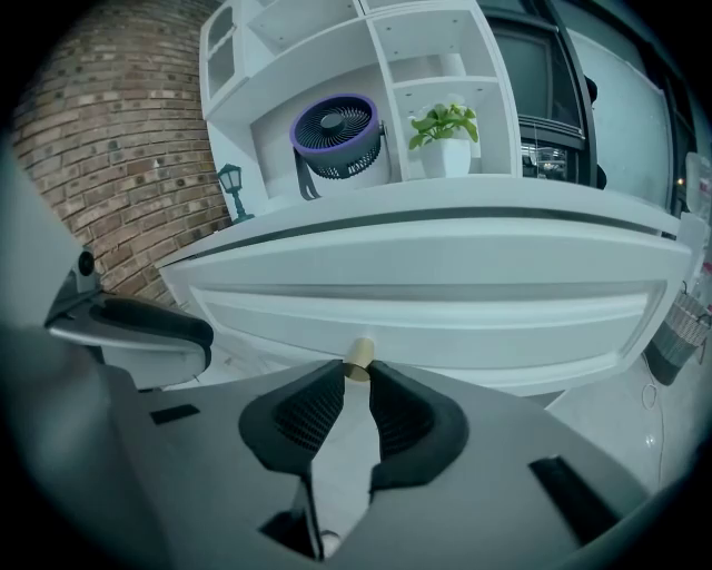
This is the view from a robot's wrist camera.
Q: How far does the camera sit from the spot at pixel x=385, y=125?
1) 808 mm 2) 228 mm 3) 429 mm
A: 2
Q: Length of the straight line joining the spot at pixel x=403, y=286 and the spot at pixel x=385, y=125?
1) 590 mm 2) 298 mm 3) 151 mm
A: 2
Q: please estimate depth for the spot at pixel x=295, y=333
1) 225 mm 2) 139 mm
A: 2
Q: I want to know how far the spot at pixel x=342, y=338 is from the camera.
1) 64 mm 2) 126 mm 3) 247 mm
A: 2
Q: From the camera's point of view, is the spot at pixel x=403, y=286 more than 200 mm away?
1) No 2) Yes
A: 1
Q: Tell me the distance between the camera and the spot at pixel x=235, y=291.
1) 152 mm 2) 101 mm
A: 1
